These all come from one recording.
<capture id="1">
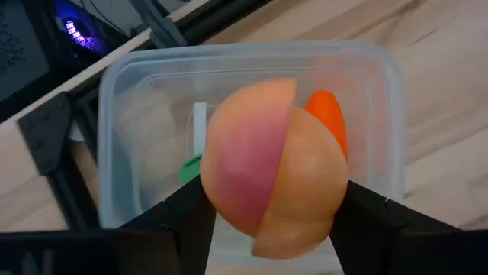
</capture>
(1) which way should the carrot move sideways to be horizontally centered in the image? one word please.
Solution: Left.
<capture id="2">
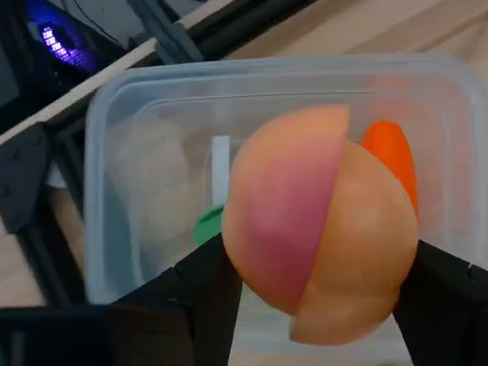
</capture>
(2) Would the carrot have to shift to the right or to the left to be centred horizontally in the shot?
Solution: Left.
